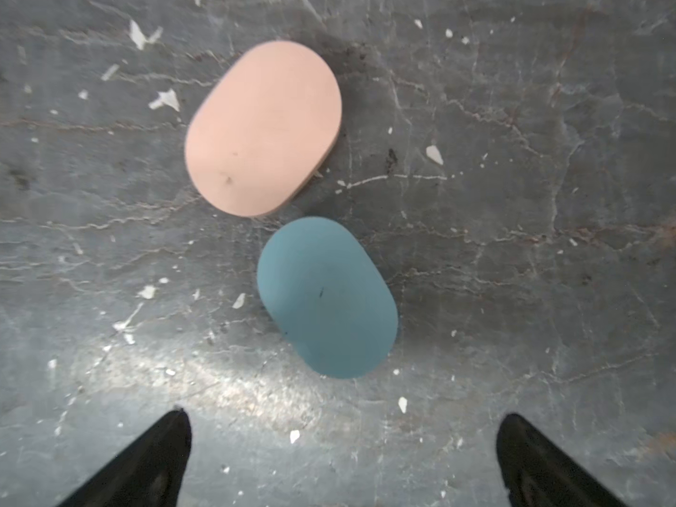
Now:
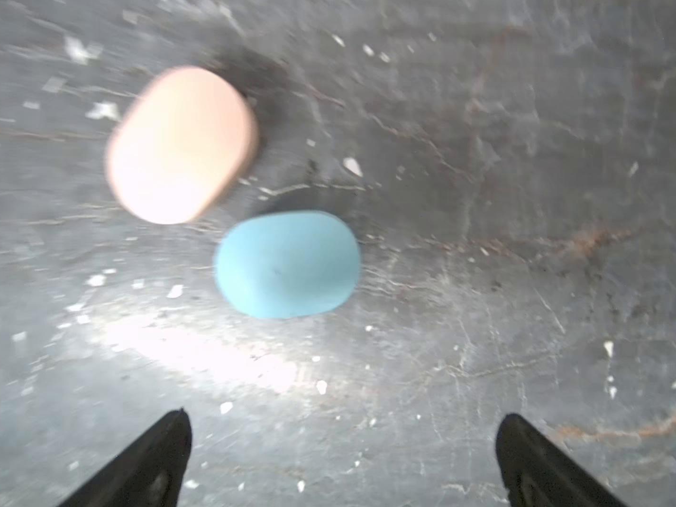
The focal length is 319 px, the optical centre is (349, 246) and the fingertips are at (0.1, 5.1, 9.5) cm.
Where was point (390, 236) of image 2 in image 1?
[475, 229]
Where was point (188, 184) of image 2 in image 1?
[275, 169]
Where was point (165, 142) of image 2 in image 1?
[250, 121]
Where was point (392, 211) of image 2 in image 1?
[476, 202]
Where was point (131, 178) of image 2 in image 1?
[208, 164]
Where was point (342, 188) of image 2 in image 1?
[424, 177]
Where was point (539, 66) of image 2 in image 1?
[619, 48]
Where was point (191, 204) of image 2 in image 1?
[278, 192]
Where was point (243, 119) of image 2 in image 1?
[338, 96]
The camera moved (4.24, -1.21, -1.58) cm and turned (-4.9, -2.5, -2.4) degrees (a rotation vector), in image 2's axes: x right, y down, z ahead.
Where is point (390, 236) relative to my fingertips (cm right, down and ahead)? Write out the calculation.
Match in image 1: (475, 229)
Lens distortion: small
With the camera's turn undone = (475, 229) rotated by (4.9, 2.5, 2.4) degrees = (494, 207)
Shift in x = 494 - 390 = 104 px
Pixels from centre = 494 - 349 = 145 px
Depth = (focal length · move right - pixels from centre · move ahead) / shift = (319 · 4.24 - 145 · (-1.58)) / 104 = (1352.56 - (-229.1)) / 104 = 1581.66 / 104 = 15.2 cm
Right of the camera = (x - centre x) · depth / focal length = (390 - 349) · 15.2 / 319 = 2.0 cm
Down from the camera = (y - centre y) · depth / focal length = (236 - 246) · 15.2 / 319 = -0.5 cm
From the fingertips = (right, down, depth) - fingertips = (2.0, -0.5, 15.2) - (0.1, 5.1, 9.5) = (1.9, -5.6, 5.7) cm
Is that point where the fingertips would close? no
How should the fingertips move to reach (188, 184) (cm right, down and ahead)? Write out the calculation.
Match in image 1: (275, 169)
Lens distortion: small
With the camera's turn undone = (275, 169) rotated by (4.9, 2.5, 2.4) degrees = (292, 137)
Shift in x = 292 - 188 = 104 px
Pixels from centre = 292 - 349 = -57 px
Depth = (focal length · move right - pixels from centre · move ahead) / shift = (319 · 4.24 - (-57) · (-1.58)) / 104 = (1352.56 - 90.06) / 104 = 1262.5 / 104 = 12.1 cm
Right of the camera ≈ -6.1 cm
Down from the camera ≈ -2.2 cm
From the fingertips = (right, down, depth) - fingertips = (-6.1, -2.2, 12.1) - (0.1, 5.1, 9.5) = (-6.2, -7.3, 2.6) cm
Is that point where the fingertips would close? no
